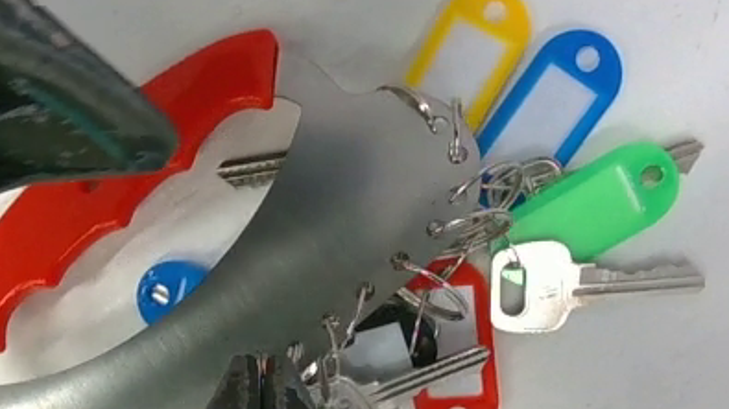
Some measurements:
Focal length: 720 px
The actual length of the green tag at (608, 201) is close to 4 cm.
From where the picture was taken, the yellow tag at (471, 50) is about 18 cm away.
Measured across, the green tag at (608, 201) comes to 2 cm.
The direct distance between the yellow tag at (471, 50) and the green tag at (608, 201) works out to 5 cm.
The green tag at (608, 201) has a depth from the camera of 18 cm.
